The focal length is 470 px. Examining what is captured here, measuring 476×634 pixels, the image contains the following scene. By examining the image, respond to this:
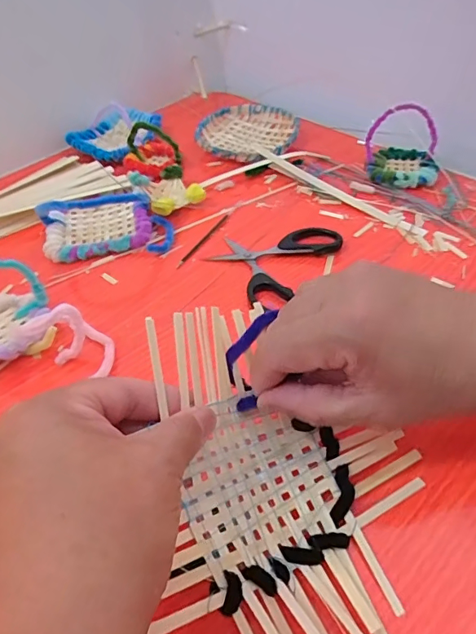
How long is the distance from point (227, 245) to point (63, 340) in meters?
0.15

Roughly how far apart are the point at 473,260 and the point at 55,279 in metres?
0.34

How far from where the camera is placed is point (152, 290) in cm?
37.5

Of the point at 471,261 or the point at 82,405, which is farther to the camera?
the point at 471,261

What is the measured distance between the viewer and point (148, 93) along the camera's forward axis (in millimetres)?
767

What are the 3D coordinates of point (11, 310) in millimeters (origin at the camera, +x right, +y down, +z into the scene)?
(-173, -5, 361)

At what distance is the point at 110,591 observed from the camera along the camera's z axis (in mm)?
133

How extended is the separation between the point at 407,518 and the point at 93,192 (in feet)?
1.23

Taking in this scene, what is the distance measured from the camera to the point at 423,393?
20.0 cm

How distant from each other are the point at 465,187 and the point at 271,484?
1.143 ft

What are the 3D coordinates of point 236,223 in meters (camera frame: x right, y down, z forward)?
(-0.001, -0.084, 0.424)

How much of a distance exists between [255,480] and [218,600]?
0.191ft

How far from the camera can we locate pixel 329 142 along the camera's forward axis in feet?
1.72

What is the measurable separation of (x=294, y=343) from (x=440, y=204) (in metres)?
0.30

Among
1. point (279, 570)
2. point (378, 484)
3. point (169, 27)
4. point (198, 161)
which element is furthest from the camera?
point (169, 27)

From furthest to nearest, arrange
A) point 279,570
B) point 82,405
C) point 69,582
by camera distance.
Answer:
1. point 279,570
2. point 82,405
3. point 69,582

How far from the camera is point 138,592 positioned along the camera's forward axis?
13.8cm

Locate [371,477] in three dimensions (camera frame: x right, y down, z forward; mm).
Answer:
(71, 86, 253)

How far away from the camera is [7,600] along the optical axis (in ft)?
0.43

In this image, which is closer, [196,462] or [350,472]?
[196,462]

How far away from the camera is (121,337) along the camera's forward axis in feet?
1.11

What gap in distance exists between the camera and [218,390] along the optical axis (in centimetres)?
24.1
